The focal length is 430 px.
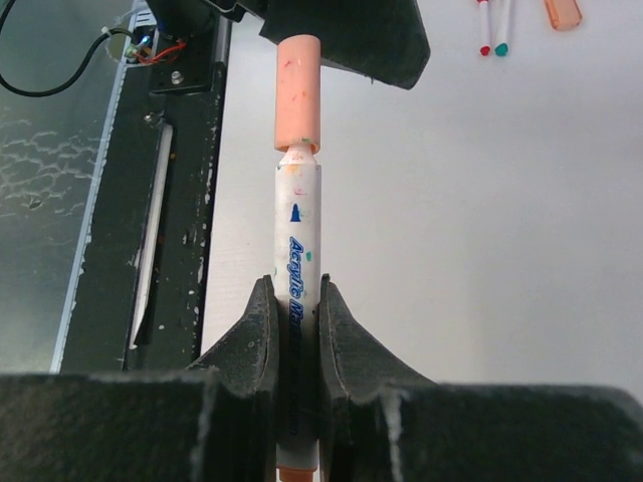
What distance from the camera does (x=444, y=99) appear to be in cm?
43.2

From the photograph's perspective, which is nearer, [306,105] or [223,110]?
[306,105]

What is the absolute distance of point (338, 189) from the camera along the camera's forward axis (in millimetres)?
406

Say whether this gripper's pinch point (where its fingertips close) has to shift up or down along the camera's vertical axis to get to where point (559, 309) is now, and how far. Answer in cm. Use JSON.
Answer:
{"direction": "down", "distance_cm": 3.7}

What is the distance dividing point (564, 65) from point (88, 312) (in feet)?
1.671

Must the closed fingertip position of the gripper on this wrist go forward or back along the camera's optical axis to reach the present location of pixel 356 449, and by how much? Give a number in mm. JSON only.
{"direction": "back", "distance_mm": 108}

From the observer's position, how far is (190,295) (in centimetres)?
37.7

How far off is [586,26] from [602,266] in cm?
26.5

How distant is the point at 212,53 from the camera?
1.579 feet

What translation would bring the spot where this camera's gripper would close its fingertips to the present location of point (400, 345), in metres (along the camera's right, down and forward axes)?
(0.068, 0.066, 0.194)

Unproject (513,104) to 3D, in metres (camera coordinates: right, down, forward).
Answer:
(0.185, -0.131, 0.421)

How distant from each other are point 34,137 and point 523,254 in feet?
1.691

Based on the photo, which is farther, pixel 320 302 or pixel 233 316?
pixel 233 316

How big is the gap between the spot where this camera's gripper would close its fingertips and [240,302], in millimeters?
234

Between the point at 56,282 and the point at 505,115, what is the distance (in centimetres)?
45.2

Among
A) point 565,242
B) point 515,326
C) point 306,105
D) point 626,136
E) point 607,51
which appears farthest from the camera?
point 607,51

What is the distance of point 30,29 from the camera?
21.54 inches

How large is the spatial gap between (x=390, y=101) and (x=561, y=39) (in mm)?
187

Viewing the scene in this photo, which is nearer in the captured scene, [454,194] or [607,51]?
[454,194]

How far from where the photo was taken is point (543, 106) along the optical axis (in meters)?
0.417

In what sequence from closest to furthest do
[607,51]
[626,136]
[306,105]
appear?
[306,105], [626,136], [607,51]

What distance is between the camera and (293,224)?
0.377 feet

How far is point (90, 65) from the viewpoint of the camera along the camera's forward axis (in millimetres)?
506

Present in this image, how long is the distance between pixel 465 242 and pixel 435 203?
0.044 metres

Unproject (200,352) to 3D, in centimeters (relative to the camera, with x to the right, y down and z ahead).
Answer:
(-10.1, 9.3, 35.7)

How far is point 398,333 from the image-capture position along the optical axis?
0.347 m

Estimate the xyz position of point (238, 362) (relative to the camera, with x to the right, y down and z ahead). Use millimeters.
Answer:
(-16, 23, 81)
